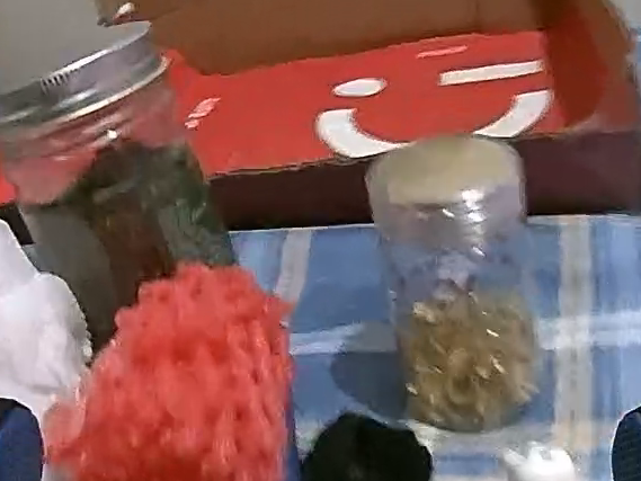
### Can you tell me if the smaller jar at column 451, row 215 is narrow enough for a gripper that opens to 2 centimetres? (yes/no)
No

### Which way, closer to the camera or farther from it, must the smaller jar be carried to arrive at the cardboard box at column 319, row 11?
Farther

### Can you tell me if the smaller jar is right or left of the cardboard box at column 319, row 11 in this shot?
Right

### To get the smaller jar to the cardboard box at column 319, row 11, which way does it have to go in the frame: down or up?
Up

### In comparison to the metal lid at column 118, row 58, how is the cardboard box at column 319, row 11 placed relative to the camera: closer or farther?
Farther

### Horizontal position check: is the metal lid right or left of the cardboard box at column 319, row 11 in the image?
Left

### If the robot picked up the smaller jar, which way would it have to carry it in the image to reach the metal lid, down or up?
Up

